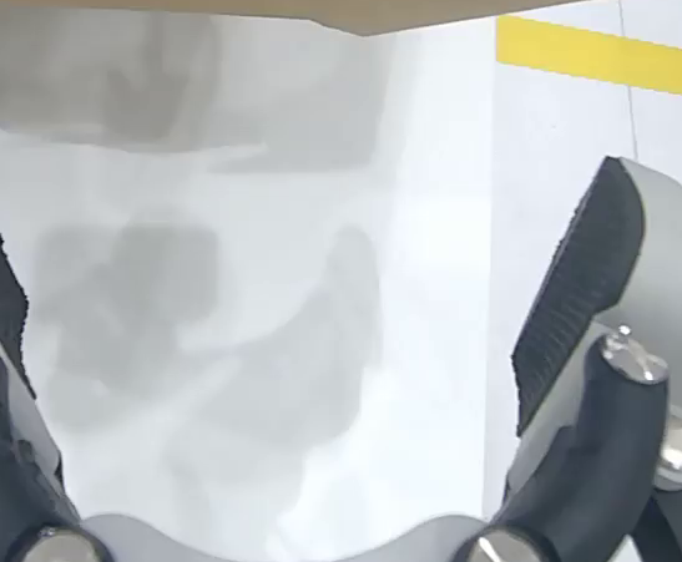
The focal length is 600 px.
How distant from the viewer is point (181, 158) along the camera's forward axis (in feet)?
0.825

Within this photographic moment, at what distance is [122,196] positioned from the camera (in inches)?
9.65

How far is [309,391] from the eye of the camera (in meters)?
0.254

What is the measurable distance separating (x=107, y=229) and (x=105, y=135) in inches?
1.59

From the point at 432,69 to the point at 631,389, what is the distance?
229mm

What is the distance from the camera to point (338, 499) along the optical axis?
0.254m

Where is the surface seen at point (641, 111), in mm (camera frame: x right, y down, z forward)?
(518, -282, 1037)

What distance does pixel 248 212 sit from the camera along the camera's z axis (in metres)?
0.254

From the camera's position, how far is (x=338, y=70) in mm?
271

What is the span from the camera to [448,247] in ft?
0.886

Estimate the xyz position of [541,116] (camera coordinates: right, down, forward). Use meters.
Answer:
(0.335, -0.267, 1.013)

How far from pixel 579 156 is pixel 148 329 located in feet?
3.072

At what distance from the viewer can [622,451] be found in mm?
76

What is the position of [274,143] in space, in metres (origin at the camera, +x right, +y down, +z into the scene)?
(-0.030, -0.057, 0.260)

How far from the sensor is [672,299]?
3.32 inches

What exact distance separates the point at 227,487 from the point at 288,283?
76 millimetres

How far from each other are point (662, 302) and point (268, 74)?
216mm

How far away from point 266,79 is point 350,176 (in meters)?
0.058
